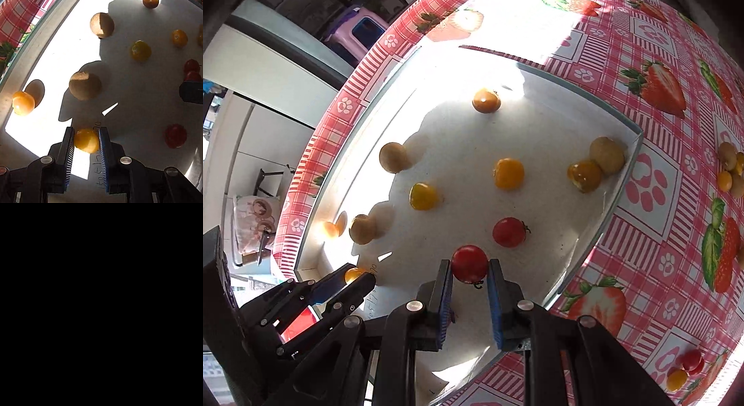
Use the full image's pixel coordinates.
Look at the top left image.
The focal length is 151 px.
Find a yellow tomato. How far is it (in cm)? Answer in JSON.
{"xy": [86, 140], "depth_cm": 11.4}
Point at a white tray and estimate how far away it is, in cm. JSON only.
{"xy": [69, 32], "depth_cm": 15.7}
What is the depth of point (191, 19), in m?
0.172
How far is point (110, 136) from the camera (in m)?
0.130
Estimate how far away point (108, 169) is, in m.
0.075
